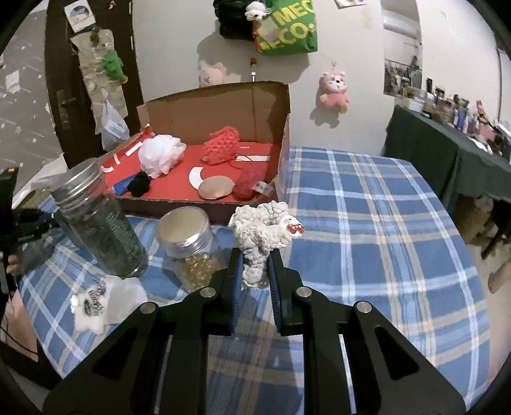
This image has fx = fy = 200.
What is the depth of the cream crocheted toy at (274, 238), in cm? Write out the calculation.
Actual size ≈ 4.4 cm
Endpoints: (239, 248), (304, 230)
Size in pixels = √((304 − 239)² + (248 − 230)²) = 67 px
Distance = focal length × actual size / size in pixels = 200 × 4.4 / 67 = 13.1 cm
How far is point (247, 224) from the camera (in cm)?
12.8
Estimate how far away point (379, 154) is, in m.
1.140
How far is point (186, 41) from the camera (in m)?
0.940
